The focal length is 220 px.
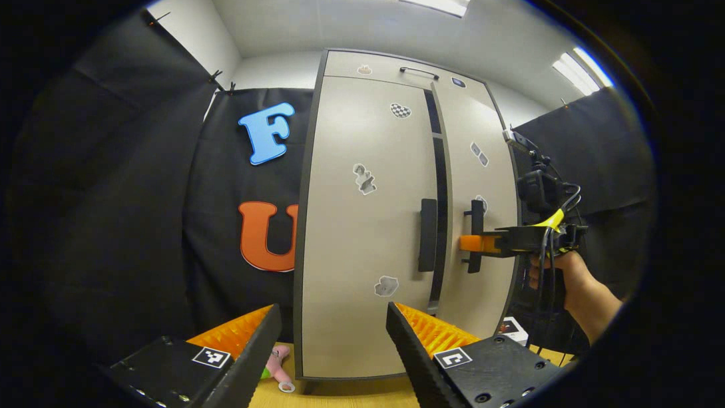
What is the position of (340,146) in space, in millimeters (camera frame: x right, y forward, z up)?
(-37, 365, 116)

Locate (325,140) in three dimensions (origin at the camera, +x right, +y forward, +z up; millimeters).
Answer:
(-64, 362, 131)

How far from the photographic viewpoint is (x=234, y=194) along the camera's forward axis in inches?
27.42

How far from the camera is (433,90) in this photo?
42.9 cm

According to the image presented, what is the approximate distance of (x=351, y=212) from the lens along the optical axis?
348 millimetres

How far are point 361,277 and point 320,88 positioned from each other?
426 mm

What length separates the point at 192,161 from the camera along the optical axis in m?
0.65

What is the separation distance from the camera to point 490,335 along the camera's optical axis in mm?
350

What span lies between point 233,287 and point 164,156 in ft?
1.95

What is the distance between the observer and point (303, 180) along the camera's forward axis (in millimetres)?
340

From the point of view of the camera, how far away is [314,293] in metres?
0.31

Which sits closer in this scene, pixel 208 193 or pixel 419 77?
pixel 419 77

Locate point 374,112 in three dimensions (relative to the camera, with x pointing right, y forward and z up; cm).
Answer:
(2.8, 39.2, 20.7)

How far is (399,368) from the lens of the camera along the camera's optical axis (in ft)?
1.02

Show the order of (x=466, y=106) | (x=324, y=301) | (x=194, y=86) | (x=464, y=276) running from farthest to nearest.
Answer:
(x=194, y=86)
(x=466, y=106)
(x=464, y=276)
(x=324, y=301)

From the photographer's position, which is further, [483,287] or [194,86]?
[194,86]

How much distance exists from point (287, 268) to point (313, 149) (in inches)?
20.99

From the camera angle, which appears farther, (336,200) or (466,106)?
(466,106)

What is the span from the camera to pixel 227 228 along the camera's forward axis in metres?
0.66

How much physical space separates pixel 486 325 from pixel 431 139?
48.3 cm

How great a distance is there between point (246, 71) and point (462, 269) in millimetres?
1387

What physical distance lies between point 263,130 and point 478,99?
805 millimetres

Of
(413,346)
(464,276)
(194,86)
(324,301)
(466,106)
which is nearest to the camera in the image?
(413,346)
